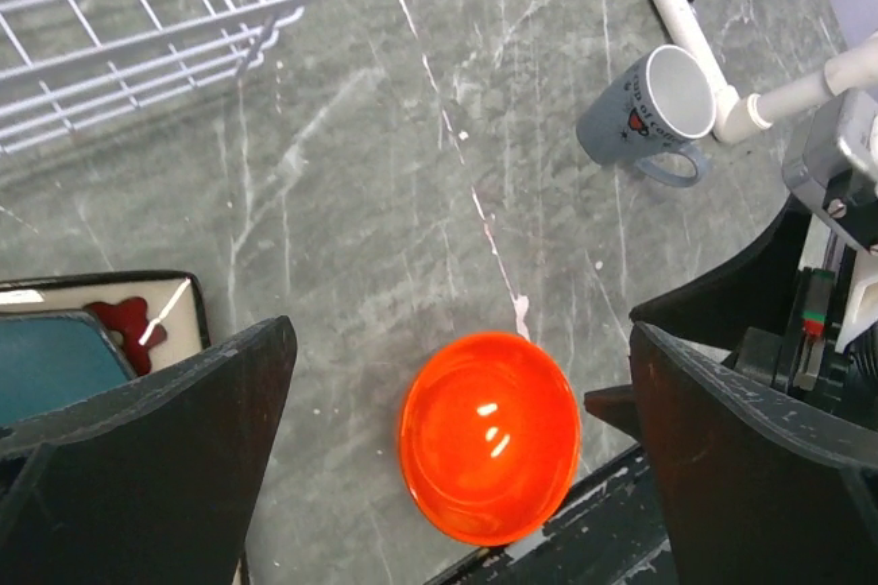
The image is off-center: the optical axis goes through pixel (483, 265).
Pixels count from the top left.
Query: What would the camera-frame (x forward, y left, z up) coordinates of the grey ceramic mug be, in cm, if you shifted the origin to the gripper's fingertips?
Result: (23.9, -11.8, 11.9)
